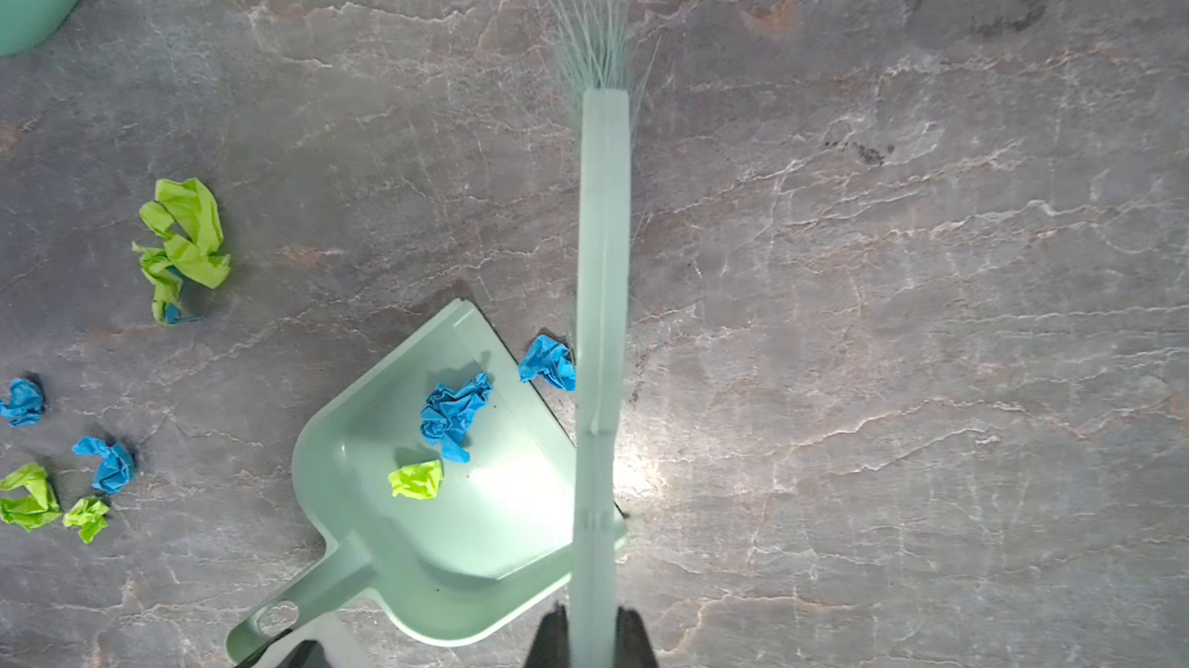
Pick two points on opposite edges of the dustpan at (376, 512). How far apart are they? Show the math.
True size: about 14.4 cm
Edge pixels: (307, 424), (477, 639)
Apparent size = sqrt((477 - 307)^2 + (639 - 424)^2) = 274 px
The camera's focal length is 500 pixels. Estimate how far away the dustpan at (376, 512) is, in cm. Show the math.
Distance from the camera = focal length * true size / apparent size = 500 * 14.4 / 274 = 26.3 cm
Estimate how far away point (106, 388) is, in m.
0.291
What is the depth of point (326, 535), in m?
0.265
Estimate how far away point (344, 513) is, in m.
0.275
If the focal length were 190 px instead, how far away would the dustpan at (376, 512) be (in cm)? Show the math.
Distance from the camera = focal length * true size / apparent size = 190 * 14.4 / 274 = 10.0 cm
